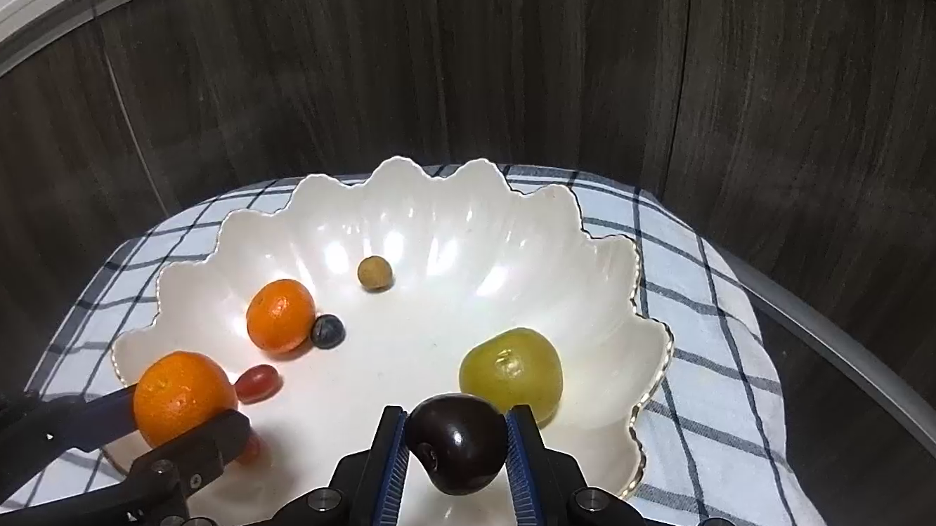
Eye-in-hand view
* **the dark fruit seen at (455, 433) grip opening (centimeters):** 2.4
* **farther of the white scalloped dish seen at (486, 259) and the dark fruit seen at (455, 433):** white scalloped dish
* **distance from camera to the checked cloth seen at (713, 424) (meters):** 0.194
